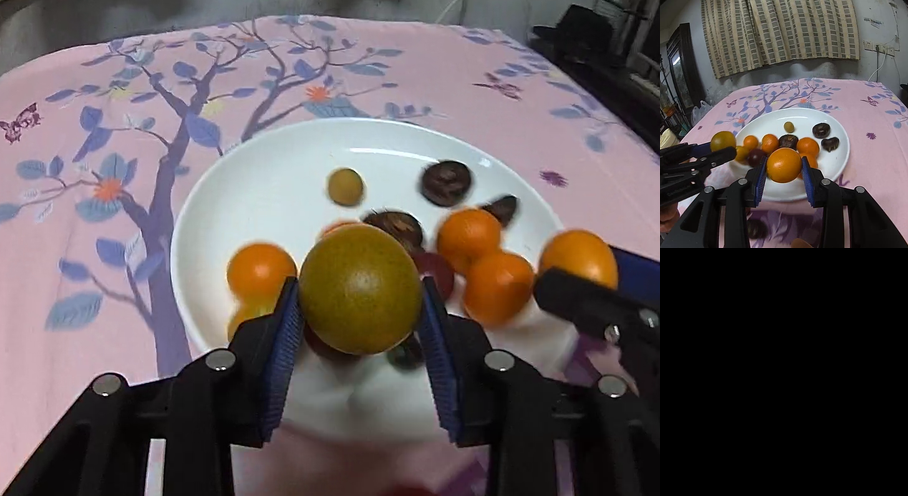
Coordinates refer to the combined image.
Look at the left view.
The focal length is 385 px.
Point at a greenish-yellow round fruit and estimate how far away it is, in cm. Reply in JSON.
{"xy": [359, 287], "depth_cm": 11.6}
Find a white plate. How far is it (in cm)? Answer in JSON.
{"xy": [264, 189], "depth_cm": 27.3}
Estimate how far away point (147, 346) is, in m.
0.18
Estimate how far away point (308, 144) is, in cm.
30.5
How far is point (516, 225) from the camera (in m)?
0.28
